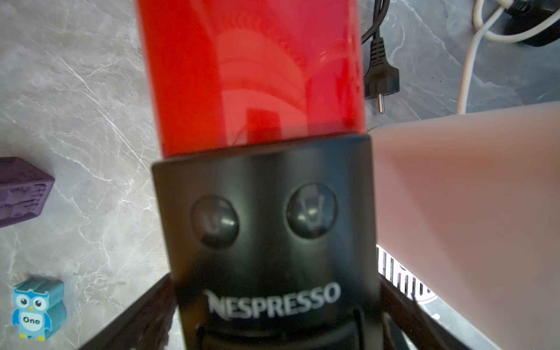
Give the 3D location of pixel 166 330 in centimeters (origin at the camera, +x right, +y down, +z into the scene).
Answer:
(-4.6, 6.4, 8.5)

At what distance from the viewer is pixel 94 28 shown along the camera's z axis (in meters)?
0.235

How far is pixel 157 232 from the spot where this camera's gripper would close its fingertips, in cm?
22.8

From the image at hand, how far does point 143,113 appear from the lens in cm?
24.5

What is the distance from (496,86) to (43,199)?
579 millimetres

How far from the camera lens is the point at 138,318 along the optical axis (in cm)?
6.8

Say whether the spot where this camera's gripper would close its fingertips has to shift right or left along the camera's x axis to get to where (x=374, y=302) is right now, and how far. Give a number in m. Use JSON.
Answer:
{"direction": "right", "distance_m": 0.030}

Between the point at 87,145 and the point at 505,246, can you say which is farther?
the point at 87,145

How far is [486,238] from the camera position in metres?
0.097

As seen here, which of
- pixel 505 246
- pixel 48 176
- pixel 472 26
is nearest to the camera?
pixel 505 246

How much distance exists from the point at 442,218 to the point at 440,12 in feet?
0.795

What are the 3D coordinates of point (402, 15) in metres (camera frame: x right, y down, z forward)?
(0.151, -0.171, 0.228)

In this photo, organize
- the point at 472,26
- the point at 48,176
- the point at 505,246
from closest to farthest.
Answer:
the point at 505,246 < the point at 472,26 < the point at 48,176

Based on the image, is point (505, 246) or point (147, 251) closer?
point (505, 246)

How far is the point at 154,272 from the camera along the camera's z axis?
0.266 metres

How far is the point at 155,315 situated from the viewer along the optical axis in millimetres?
76

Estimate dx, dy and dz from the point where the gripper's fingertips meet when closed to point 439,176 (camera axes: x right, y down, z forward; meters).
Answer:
(0.105, -0.048, 0.028)

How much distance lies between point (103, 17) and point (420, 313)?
374 mm

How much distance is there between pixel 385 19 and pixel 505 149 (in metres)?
0.211

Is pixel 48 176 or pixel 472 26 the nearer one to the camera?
pixel 472 26

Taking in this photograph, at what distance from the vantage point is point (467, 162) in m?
0.107

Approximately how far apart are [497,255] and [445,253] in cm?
3.0

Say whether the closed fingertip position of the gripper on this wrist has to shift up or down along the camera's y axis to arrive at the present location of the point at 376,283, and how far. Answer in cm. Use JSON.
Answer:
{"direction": "up", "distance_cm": 1.9}

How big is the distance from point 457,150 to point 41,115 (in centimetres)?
42.5

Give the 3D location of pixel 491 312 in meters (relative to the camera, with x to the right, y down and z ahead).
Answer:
(0.108, 0.065, 0.097)

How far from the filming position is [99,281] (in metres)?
0.269

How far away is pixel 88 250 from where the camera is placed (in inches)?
10.40
